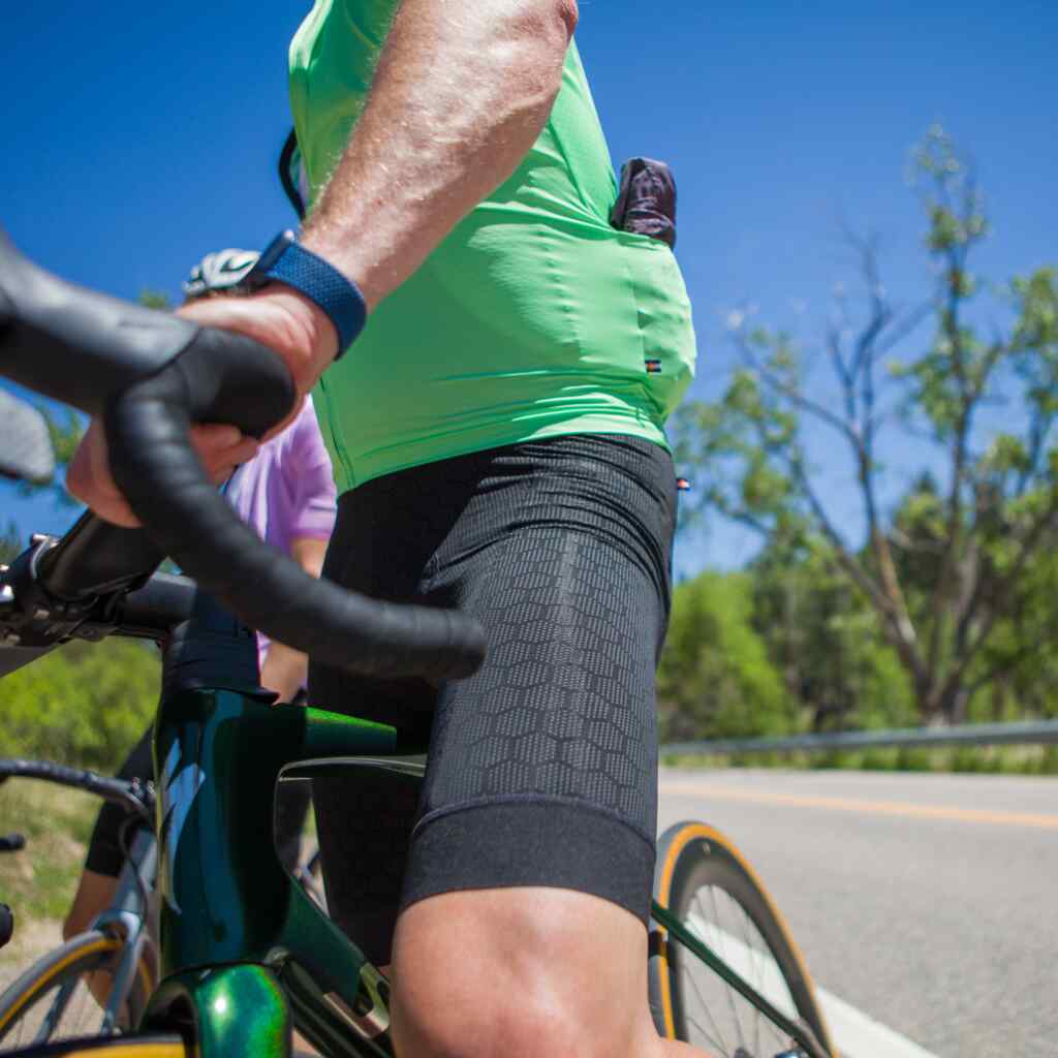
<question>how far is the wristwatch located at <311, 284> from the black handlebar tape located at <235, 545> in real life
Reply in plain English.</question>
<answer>Straight-line distance, the black handlebar tape located at <235, 545> to the wristwatch located at <311, 284>: 19.6 cm.</answer>
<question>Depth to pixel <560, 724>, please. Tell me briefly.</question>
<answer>Pixel <560, 724> appears at a camera distance of 114.7 cm.</answer>
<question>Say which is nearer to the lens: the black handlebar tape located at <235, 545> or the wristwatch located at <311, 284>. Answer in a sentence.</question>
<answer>Of the black handlebar tape located at <235, 545> and the wristwatch located at <311, 284>, the one in front from the camera's view is the black handlebar tape.</answer>
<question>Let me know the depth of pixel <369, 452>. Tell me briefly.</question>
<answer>From the lens, pixel <369, 452> is about 137.2 cm away.</answer>
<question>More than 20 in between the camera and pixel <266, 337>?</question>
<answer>Yes.</answer>
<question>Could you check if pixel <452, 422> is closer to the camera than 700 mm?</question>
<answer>No.</answer>
